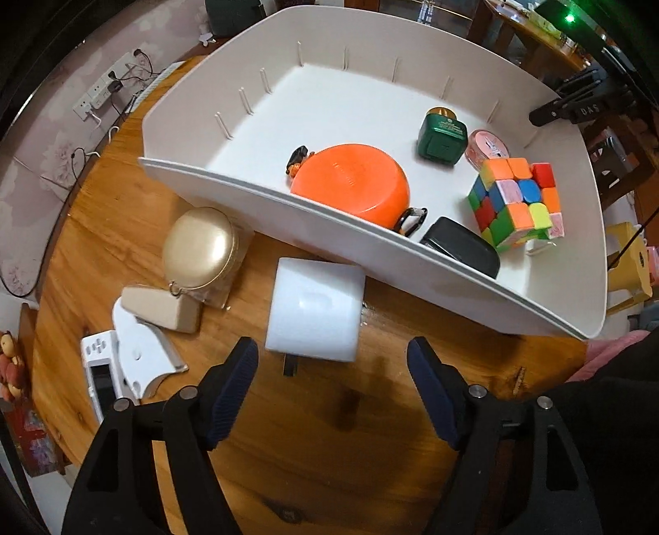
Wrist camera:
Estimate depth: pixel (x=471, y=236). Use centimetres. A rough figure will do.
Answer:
15 centimetres
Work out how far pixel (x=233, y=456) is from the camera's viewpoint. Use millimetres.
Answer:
147 millimetres
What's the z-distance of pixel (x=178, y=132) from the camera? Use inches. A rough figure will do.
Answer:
6 inches
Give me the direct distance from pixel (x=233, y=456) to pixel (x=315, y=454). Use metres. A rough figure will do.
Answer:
0.06 metres
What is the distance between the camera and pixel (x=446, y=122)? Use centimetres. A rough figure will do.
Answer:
16 centimetres
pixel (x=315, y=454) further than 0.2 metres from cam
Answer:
no
